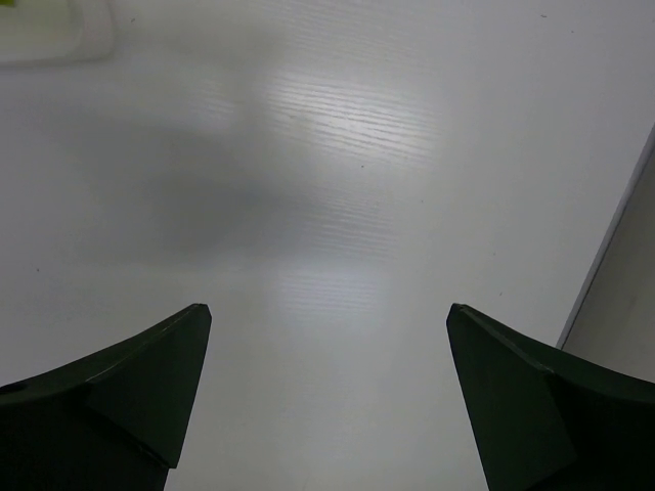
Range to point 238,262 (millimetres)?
Around 295 mm
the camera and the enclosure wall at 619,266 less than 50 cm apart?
Yes
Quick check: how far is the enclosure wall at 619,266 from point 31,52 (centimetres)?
Around 48.1 cm
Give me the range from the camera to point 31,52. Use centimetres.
Around 22.6 cm
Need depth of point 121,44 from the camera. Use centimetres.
Around 23.3 cm
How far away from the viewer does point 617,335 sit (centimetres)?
Around 38.4 cm
